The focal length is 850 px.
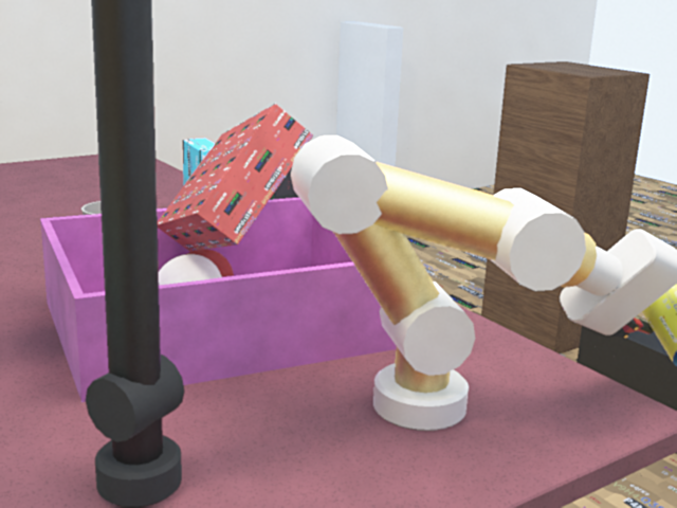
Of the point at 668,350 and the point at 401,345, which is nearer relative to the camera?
the point at 401,345

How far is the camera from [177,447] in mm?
774

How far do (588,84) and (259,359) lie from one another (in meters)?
2.103

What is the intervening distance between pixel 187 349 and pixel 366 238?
0.264 meters

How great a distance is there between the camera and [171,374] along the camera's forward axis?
0.748 m

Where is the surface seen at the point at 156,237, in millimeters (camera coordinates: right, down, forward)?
(-149, -13, 693)

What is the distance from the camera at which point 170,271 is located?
1068mm

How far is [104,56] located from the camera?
63.0 centimetres

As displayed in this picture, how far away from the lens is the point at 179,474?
0.764 m

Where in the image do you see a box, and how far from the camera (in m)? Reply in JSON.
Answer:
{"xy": [235, 181], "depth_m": 0.976}

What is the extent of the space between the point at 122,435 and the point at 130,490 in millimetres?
52

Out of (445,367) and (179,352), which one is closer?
(445,367)

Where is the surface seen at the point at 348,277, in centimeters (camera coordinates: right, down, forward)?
(1.2, 2.8, 100.6)

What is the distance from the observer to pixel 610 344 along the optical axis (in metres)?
2.610

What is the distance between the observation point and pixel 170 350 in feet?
3.077

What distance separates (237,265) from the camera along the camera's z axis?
126.2 centimetres

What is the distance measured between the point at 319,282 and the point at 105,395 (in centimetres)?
33.7

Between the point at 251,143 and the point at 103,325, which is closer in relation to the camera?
the point at 103,325
